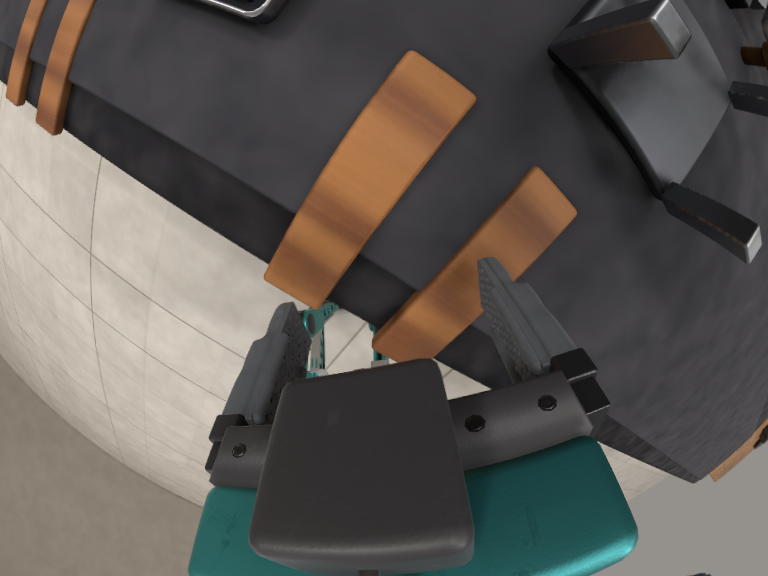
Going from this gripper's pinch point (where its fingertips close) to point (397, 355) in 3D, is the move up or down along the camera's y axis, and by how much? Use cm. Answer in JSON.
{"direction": "down", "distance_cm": 3.7}

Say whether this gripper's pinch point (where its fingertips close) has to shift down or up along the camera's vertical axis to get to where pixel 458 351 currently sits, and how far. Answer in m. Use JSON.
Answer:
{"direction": "down", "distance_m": 0.038}

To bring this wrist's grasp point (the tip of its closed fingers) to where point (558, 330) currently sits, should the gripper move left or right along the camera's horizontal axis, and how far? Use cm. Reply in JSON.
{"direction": "right", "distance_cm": 5.6}

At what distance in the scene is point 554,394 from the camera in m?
0.06

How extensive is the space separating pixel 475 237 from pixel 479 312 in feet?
0.16

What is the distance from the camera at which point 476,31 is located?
0.342ft

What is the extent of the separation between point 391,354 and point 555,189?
14.3 cm

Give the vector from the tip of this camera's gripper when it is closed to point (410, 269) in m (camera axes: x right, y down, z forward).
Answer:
(0.012, -0.018, 0.014)

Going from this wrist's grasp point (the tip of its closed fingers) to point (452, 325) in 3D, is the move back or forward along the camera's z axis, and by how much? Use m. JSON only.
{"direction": "forward", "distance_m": 0.029}

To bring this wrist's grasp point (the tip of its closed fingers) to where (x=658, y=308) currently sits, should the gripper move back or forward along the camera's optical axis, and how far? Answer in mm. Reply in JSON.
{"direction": "forward", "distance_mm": 23}

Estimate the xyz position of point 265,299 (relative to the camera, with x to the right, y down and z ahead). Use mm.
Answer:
(-514, 50, 1267)

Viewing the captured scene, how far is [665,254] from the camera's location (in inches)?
6.17

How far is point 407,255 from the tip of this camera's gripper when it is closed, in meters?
0.03

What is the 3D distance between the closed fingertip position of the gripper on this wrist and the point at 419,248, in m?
0.03

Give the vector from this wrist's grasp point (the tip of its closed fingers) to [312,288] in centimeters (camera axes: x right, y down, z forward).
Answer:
(-4.4, -0.7, 1.8)

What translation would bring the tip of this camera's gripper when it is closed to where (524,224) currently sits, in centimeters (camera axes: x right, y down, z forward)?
(7.3, -4.2, -0.7)

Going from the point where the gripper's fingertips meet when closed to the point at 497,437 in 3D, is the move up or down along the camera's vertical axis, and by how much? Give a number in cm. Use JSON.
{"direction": "down", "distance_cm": 2.4}

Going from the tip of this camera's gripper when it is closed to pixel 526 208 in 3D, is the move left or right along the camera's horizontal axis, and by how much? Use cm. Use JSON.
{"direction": "right", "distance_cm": 7.2}

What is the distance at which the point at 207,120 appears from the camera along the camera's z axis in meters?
0.13

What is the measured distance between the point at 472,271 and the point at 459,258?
0.037ft
